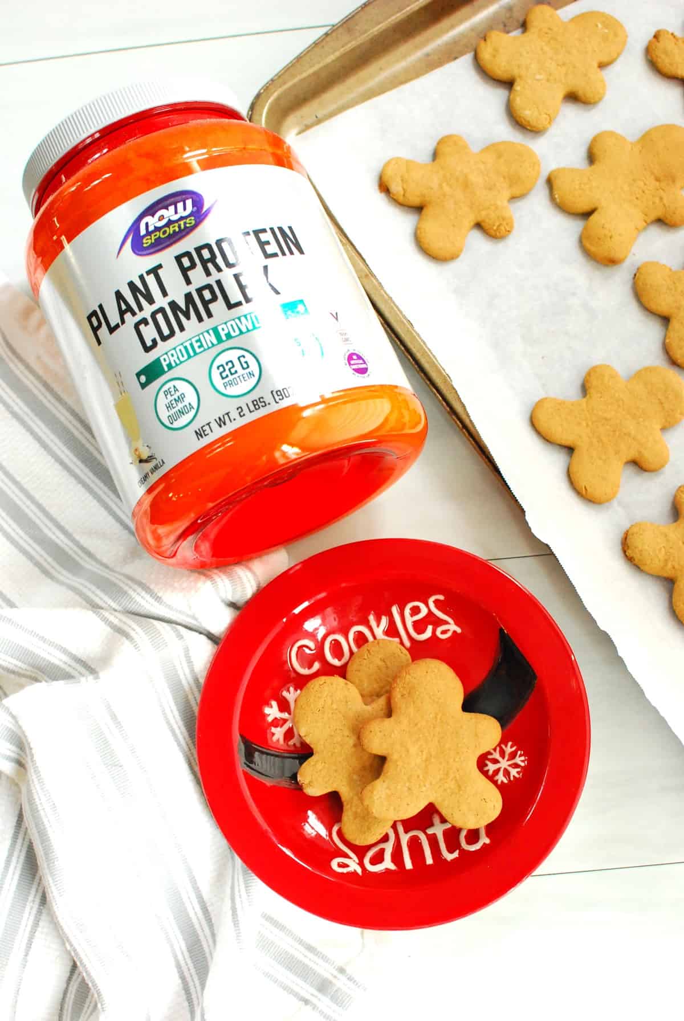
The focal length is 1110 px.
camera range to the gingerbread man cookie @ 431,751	609 mm
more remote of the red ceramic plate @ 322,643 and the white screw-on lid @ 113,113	The red ceramic plate
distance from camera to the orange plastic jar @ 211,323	520 mm
